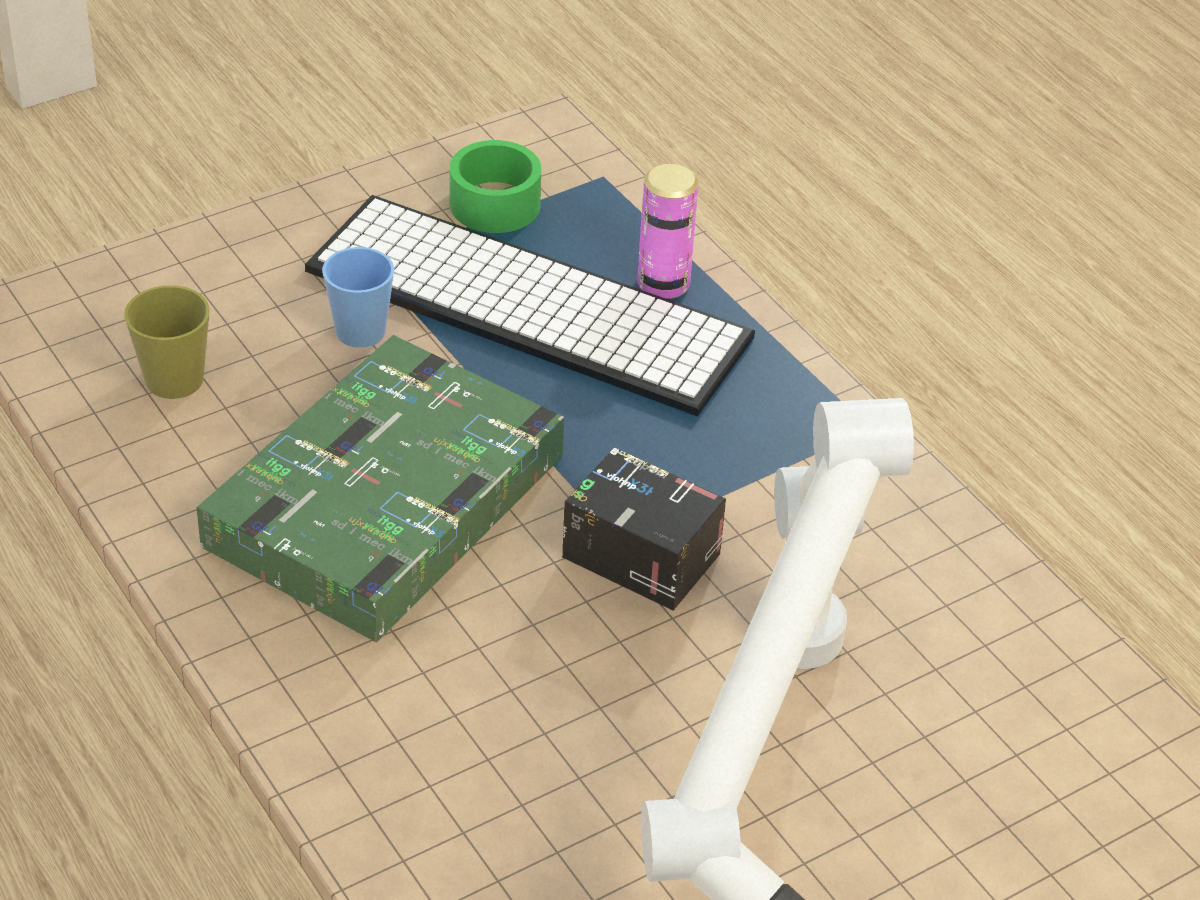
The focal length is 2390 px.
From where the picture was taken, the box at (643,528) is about 2.05 m away.
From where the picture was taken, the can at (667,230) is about 2.32 m away.
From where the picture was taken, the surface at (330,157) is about 3.96 m away.
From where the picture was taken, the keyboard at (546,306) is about 2.34 m away.
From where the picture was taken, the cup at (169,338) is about 2.18 m away.
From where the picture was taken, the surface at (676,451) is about 2.22 m away.
